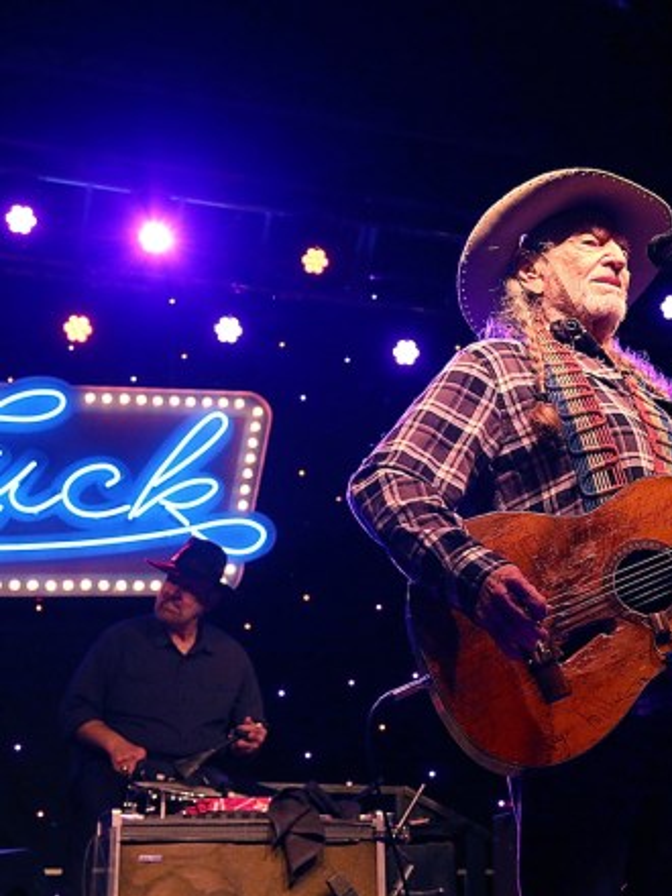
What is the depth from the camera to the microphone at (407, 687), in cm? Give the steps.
Edge pixels: (385, 697), (429, 677)
Real size across the line of sight ~ 11.1 cm
Apparent size = sqrt((429 - 385)**2 + (697 - 677)**2) = 48 px
Focal length ~ 1310 px
Depth = focal length * real size / apparent size = 1310 * 11.1 / 48 = 302.9 cm
